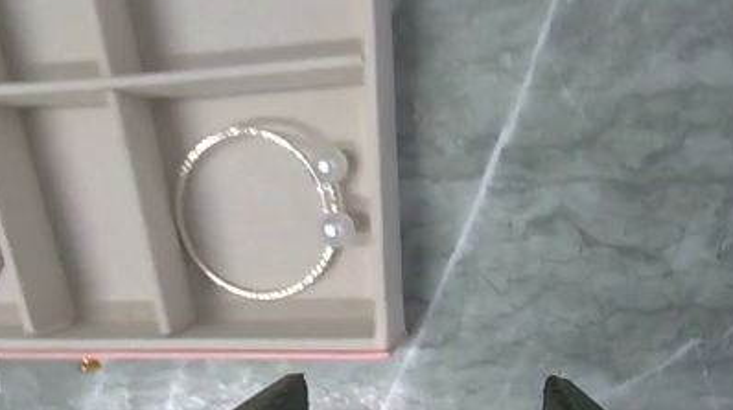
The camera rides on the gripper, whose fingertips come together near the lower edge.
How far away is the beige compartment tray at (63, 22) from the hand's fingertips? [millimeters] ~195 millimetres.
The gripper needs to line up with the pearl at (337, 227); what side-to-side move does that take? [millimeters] 30 millimetres left.
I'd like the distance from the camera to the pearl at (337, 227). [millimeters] ~229 millimetres.
